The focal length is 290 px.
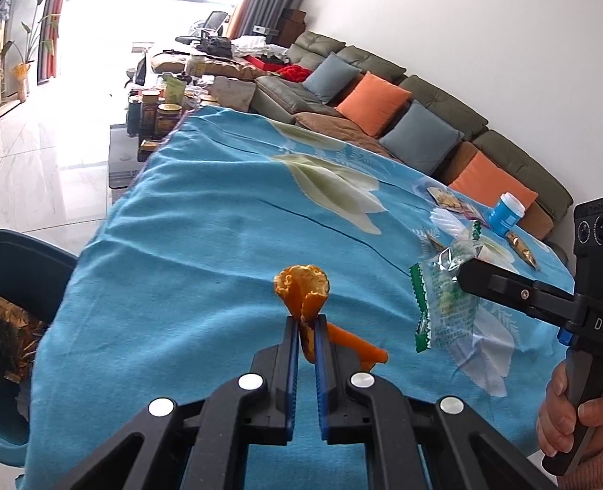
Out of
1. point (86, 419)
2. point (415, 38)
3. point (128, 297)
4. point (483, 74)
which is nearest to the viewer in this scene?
point (86, 419)

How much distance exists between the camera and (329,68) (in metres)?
2.005

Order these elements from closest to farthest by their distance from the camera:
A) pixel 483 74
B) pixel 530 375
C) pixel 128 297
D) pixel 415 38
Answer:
pixel 128 297
pixel 530 375
pixel 483 74
pixel 415 38

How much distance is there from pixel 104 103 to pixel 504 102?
9.986 ft

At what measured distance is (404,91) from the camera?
1615mm

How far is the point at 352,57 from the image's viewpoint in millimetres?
2062

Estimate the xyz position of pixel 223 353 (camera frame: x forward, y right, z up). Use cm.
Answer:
(14.8, -4.3, -5.9)

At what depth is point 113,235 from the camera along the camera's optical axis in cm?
18.1

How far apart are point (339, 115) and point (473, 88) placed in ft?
3.246

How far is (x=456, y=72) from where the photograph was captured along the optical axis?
1584 millimetres

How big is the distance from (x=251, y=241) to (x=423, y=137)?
162.2 cm

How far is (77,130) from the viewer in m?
1.476

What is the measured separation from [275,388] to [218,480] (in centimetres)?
3.4

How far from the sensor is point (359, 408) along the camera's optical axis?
2.63 inches

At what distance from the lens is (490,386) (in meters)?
0.195

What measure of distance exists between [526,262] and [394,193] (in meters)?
0.326

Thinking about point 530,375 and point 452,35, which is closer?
point 530,375

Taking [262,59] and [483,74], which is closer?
[483,74]

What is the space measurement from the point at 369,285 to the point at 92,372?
0.673 feet

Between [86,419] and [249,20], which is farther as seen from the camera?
[249,20]

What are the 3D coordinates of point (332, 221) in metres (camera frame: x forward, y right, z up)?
(0.277, 0.030, 0.023)

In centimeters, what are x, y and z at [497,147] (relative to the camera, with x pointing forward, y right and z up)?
(134.9, 114.1, 57.6)

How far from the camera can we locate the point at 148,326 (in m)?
0.144
